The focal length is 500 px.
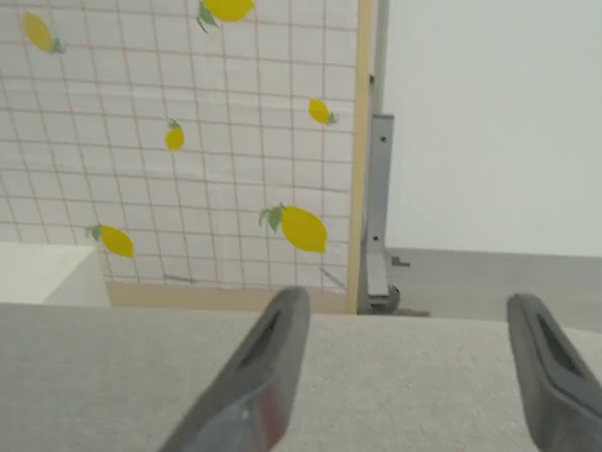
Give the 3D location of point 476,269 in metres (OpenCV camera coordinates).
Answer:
(0.426, 0.104, 1.170)

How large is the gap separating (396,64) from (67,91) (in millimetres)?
544

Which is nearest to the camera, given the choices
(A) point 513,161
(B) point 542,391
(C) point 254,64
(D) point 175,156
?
(B) point 542,391

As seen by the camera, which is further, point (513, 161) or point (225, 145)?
point (513, 161)

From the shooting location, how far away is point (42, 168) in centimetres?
92.8

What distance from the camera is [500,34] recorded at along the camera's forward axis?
88.1 cm

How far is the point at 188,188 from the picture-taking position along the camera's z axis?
2.977ft

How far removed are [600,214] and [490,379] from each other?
2.721 ft

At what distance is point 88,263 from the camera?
96.2cm

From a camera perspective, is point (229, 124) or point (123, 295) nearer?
point (229, 124)

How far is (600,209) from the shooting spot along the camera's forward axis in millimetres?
991

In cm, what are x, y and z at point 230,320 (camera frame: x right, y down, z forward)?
(-5.6, 7.9, 43.2)

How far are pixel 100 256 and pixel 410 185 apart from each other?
1.986 feet

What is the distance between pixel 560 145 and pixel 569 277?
1.267ft

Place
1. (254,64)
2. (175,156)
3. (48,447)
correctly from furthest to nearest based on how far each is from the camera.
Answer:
(175,156) → (254,64) → (48,447)

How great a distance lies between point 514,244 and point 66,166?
0.87 meters

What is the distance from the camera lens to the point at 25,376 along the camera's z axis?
0.36 m

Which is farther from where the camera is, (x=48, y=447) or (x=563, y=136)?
(x=563, y=136)

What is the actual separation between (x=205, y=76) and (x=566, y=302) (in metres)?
0.89

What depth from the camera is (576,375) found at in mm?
79

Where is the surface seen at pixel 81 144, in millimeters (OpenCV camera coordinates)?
(-348, -131, 898)

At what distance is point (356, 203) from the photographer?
2.879ft

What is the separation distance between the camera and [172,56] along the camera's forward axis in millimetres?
814
